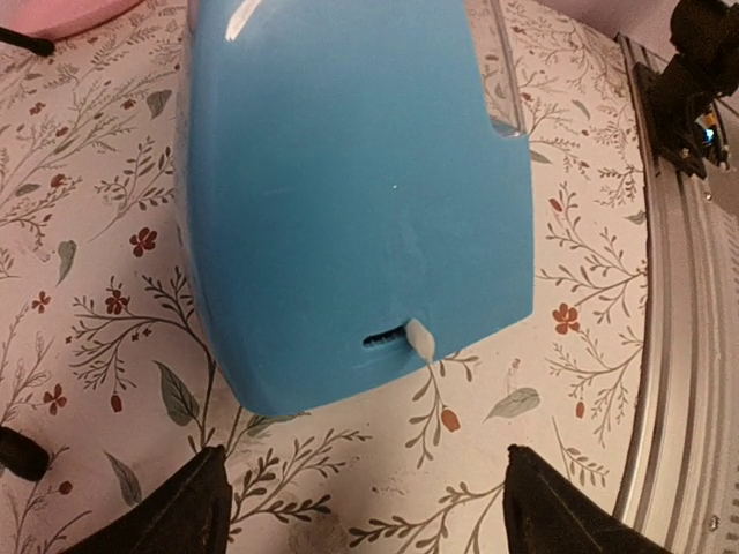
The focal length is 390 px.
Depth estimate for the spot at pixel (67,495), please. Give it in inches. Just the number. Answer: 4.7
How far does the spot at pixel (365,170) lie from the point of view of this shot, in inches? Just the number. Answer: 3.2
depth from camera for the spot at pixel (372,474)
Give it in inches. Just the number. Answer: 5.8
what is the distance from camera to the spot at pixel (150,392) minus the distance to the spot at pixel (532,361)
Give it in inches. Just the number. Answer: -1.1
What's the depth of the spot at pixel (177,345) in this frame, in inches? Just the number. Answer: 6.4
